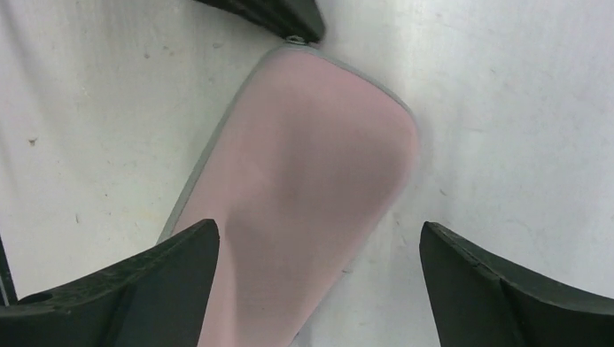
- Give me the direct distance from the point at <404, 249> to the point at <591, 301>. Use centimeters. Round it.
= 14
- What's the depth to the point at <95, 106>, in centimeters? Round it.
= 21
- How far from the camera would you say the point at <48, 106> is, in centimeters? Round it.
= 22
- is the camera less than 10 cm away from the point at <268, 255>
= no
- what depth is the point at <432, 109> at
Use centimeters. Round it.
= 18
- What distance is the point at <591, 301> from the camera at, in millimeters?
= 70
